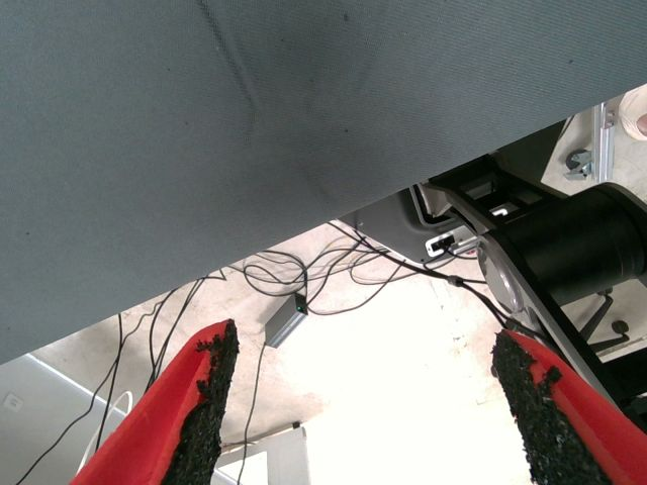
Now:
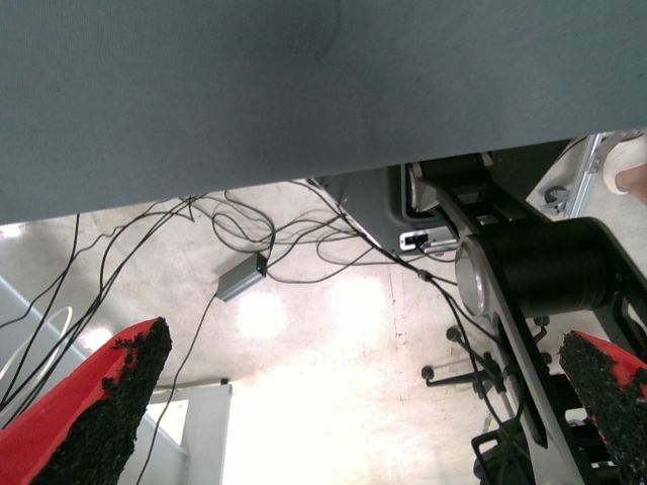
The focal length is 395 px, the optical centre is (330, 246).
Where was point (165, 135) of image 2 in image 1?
[131, 247]
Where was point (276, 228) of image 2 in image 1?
[306, 265]
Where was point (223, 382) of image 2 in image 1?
[295, 426]
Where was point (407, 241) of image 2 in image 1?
[434, 247]
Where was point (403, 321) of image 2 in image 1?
[458, 324]
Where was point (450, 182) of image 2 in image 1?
[457, 180]
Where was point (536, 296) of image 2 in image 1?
[569, 279]
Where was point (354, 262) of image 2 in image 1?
[390, 278]
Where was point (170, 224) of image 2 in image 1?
[205, 287]
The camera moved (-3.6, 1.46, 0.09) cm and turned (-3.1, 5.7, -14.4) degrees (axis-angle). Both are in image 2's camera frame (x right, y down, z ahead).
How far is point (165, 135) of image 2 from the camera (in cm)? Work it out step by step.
Same point in image 1: (131, 247)
Lens distortion: small
Corrected for the turn = (131, 247) rotated by (3.1, -5.7, 14.4) degrees = (87, 167)
Parallax in x = 87 - 165 = -78 px
Pixels from centre = 87 - 330 = -243 px
Depth = (focal length × move right - pixels from centre × move ahead) / parallax = (395 × (-3.6) - (-243) × 0.09) / (-78) = (-1422 - (-21.87)) / (-78) = -1400.13 / (-78) = 18.0 cm
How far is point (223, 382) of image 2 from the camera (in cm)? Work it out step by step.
Same point in image 1: (295, 426)
Lens distortion: small
Corrected for the turn = (295, 426) rotated by (3.1, -5.7, 14.4) degrees = (215, 385)
Parallax in x = 215 - 223 = -8 px, too small to triangulate
Depth by eye ≈ 188.0 cm
